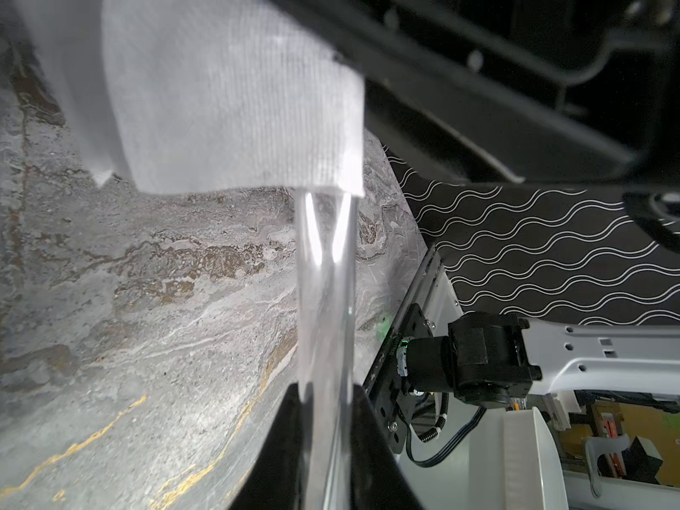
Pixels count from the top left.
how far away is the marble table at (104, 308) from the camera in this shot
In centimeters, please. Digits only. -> 16.5
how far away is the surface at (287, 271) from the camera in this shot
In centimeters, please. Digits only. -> 28.5
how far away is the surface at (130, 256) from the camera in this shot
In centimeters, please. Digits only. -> 18.1
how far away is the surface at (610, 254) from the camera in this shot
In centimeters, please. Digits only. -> 49.6
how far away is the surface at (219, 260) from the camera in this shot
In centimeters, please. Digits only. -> 23.0
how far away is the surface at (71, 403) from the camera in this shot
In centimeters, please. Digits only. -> 14.6
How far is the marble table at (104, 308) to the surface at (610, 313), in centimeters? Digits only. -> 72.3
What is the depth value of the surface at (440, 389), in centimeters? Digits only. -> 36.0
